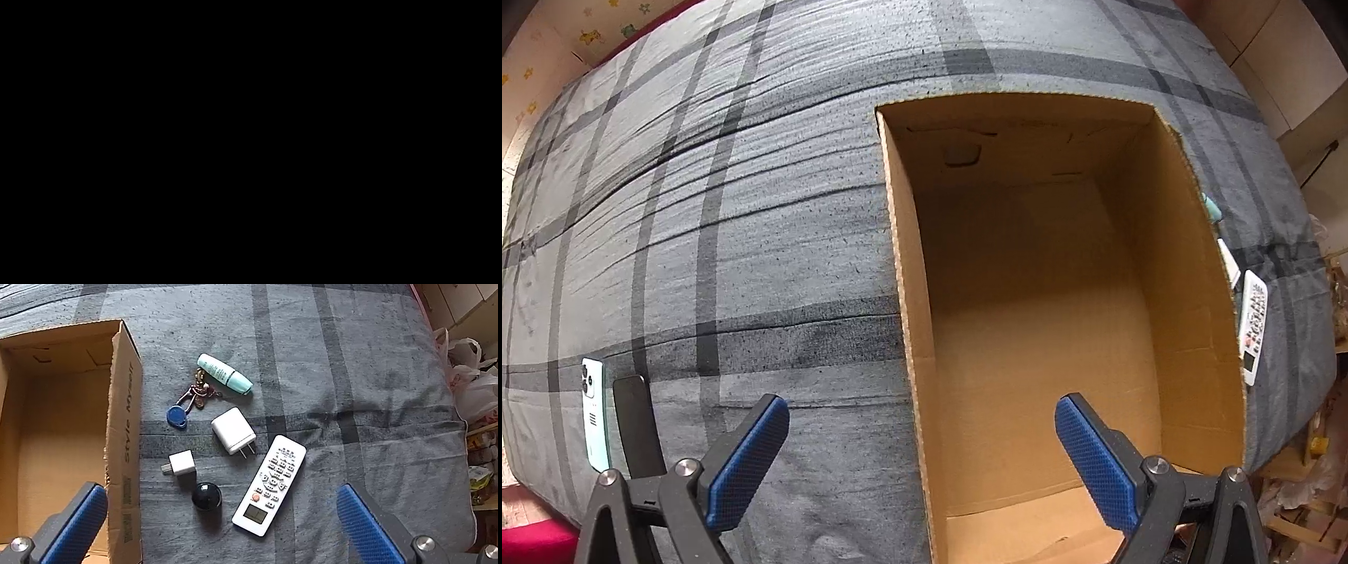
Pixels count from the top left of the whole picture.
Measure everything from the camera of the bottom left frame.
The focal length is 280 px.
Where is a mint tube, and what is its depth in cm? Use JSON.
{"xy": [224, 373], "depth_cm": 39.6}
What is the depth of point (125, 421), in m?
0.314
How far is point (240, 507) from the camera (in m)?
0.346
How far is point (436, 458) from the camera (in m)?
0.361
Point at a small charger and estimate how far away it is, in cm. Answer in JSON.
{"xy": [181, 463], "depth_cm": 35.0}
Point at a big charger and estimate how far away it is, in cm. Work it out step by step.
Location: (232, 429)
Edges: (221, 414), (244, 447)
Size in pixels = sqrt((244 - 221)**2 + (447 - 414)**2) = 40 px
Actual size ~ 5.4 cm
Depth = focal length * actual size / size in pixels = 280 * 5.4 / 40 = 37.8 cm
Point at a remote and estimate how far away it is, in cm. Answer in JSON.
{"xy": [270, 484], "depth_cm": 35.2}
